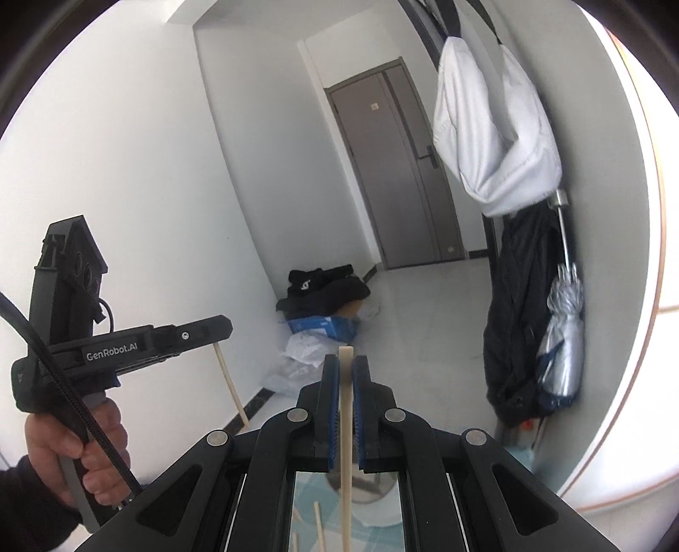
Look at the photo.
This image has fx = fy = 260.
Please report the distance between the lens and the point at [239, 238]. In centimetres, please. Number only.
126
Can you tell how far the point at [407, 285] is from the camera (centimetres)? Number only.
215
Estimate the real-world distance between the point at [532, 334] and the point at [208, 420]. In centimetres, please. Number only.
125
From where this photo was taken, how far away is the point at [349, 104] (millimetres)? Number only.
2031
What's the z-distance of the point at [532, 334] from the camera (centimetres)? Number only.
34
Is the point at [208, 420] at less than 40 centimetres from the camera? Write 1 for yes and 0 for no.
0
